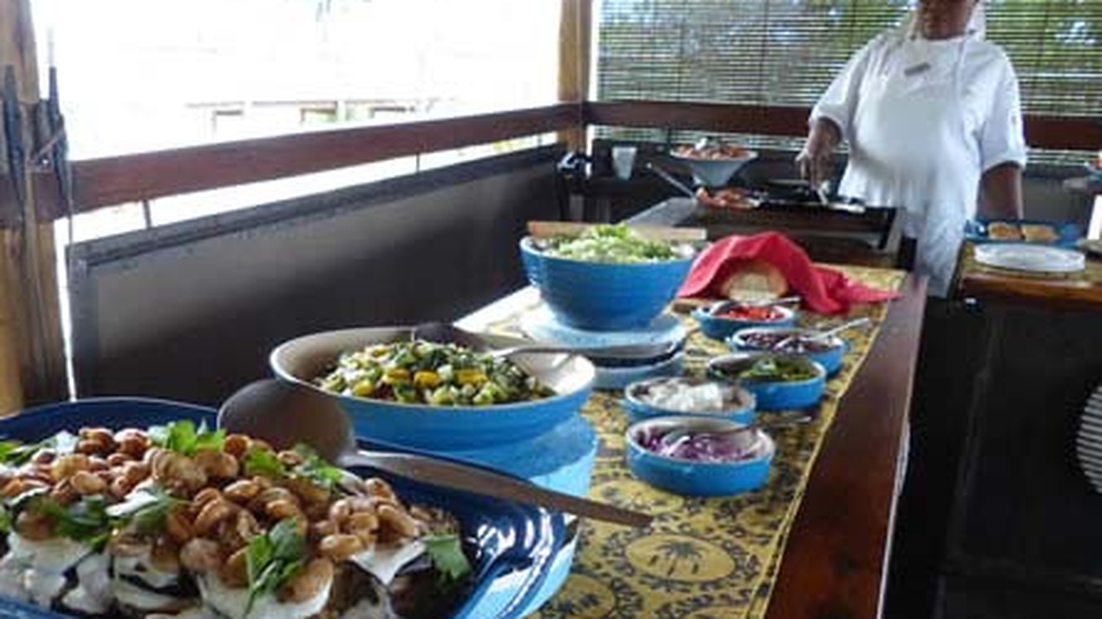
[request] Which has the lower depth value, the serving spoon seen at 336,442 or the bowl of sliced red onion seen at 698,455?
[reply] That's the serving spoon.
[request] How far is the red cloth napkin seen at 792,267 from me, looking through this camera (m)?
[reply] About 1.960 meters from the camera.
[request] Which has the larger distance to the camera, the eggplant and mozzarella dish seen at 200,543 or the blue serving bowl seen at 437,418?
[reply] The blue serving bowl, I'd say.
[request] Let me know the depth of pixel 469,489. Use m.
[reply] Around 0.852 meters.
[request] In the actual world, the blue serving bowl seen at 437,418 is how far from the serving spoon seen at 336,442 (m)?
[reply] About 0.161 meters apart.
